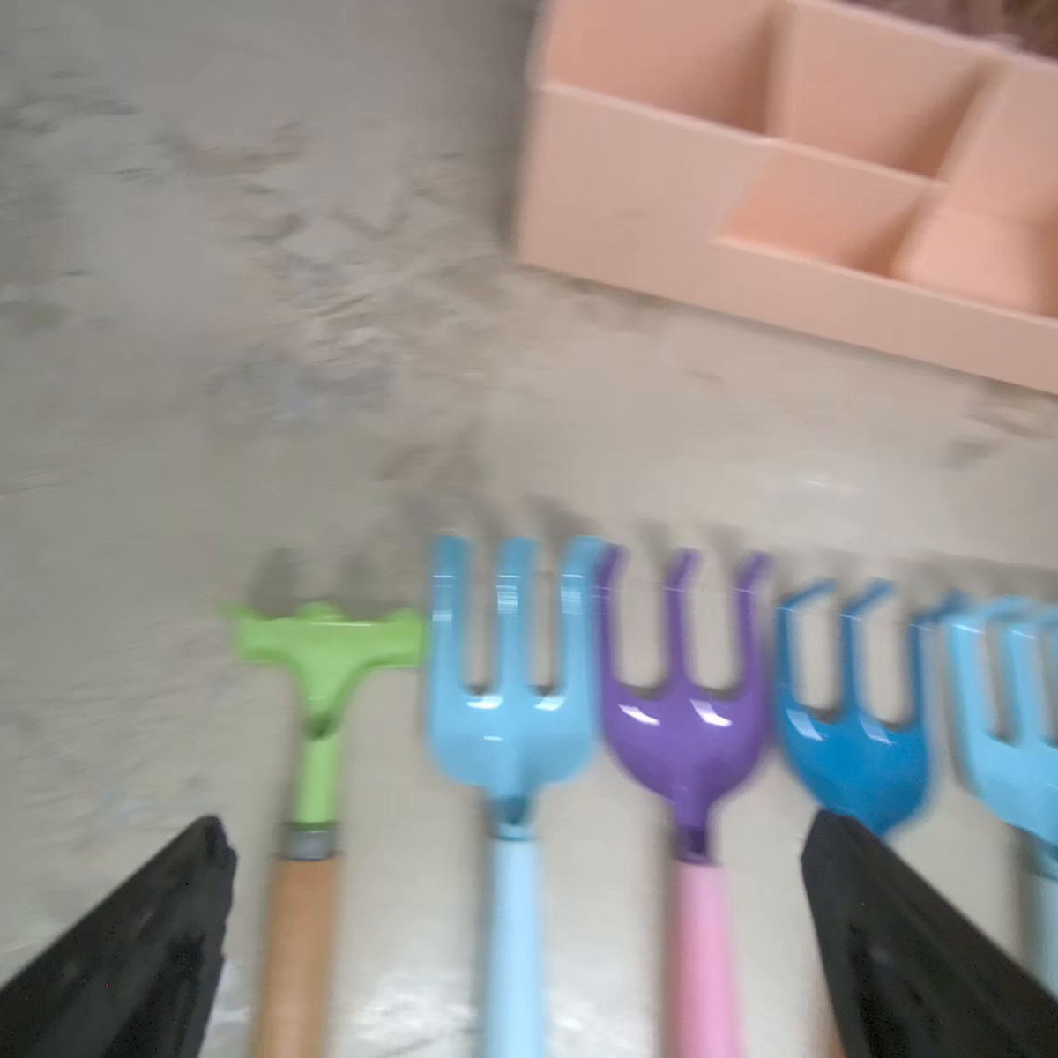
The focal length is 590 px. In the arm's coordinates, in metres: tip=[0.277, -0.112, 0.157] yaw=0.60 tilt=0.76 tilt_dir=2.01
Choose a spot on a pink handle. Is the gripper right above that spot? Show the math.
Pink handle: at (709, 1026)
Going straight down, the gripper lands at: (476, 762)
Offset right in the picture ≈ 0.079 m
Offset up in the picture ≈ -0.078 m
Picture right, in the arm's axes = (cos(yaw), sin(yaw)) = (cos(0.60), sin(0.60)) = (0.825, 0.565)
Picture up, in the arm's axes = (-sin(yaw), cos(yaw)) = (-0.565, 0.825)
Move = offset right × picture right + offset up × picture up = 0.079 × (0.825, 0.565) + (-0.078) × (-0.565, 0.825) = (0.109, -0.020) m
Target = tip + move = (0.277, -0.112) + (0.109, -0.020) = (0.386, -0.132) m
Distance to move = √(0.109² + (-0.020)²) = 0.111 m
Lined up (within 0.02 m)? 0.111 ≥ 0.02, so no
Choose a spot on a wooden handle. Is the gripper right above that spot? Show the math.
Wooden handle: at (303, 887)
Going straight down, the gripper lands at: (476, 762)
Offset right in the picture ≈ -0.056 m
Offset up in the picture ≈ -0.034 m
Picture right, in the arm's axes = (cos(yaw), sin(yaw)) = (cos(0.60), sin(0.60)) = (0.825, 0.565)
Picture up, in the arm's axes = (-sin(yaw), cos(yaw)) = (-0.565, 0.825)
Move = offset right × picture right + offset up × picture up = -0.056 × (0.825, 0.565) + (-0.034) × (-0.565, 0.825) = (-0.027, -0.060) m
Target = tip + move = (0.277, -0.112) + (-0.027, -0.060) = (0.250, -0.172) m
Distance to move = √((-0.027)² + (-0.060)²) = 0.066 m
Lined up (within 0.02 m)? 0.066 ≥ 0.02, so no
